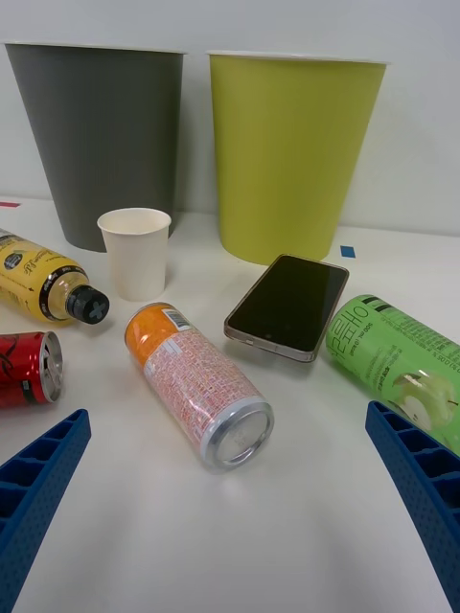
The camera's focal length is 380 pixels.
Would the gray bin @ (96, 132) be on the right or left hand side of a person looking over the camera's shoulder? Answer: left
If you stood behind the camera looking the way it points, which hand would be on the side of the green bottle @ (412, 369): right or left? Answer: right
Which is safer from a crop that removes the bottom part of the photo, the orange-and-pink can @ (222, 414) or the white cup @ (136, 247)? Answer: the white cup
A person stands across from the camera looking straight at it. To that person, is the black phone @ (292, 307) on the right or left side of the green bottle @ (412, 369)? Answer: right
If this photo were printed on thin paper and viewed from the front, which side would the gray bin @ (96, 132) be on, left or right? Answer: left
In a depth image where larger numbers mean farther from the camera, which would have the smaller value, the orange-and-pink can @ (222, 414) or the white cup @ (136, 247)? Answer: the orange-and-pink can
